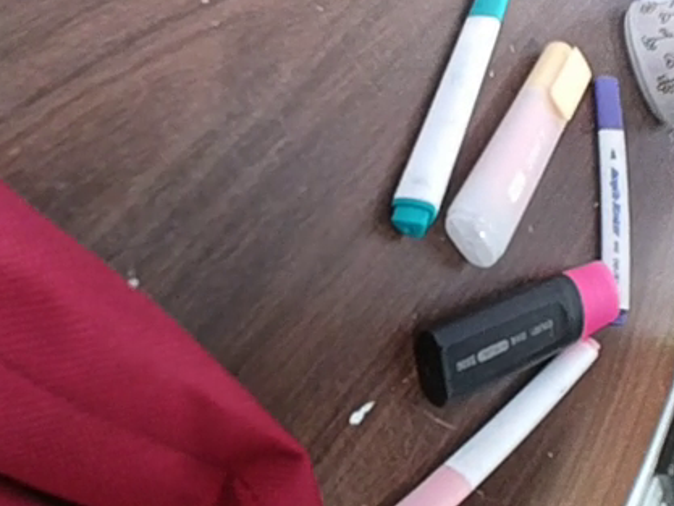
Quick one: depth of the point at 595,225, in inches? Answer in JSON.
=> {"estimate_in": 9.1}
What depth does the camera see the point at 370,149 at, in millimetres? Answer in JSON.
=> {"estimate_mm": 155}
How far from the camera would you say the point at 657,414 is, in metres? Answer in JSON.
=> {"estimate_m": 0.268}
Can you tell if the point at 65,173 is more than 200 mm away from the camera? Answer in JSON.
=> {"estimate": false}
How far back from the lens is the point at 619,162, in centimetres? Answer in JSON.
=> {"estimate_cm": 23.4}
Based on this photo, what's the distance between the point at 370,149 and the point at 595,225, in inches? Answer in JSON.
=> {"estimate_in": 5.3}
